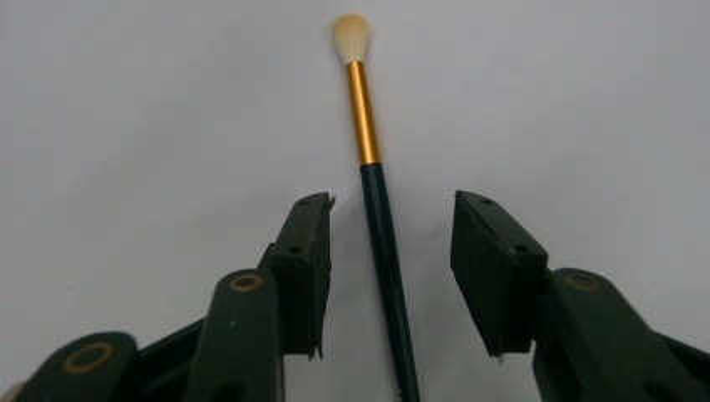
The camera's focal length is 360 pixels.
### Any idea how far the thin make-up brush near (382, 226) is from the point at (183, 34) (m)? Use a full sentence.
The 3D distance between the thin make-up brush near (382, 226) and the point at (183, 34) comes to 0.100 metres.

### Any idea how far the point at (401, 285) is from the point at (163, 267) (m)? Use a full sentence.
The 3D distance between the point at (401, 285) and the point at (163, 267) comes to 0.081 metres.

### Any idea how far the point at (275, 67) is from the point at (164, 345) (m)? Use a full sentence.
The 3D distance between the point at (275, 67) and the point at (164, 345) comes to 0.098 metres.

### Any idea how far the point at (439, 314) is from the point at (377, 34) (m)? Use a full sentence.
The 3D distance between the point at (439, 314) and the point at (377, 34) comes to 0.099 metres.

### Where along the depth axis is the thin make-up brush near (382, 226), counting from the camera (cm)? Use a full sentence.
Relative to the camera, the thin make-up brush near (382, 226) sits at a depth of 12.0 centimetres.

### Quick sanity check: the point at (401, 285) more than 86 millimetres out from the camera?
yes

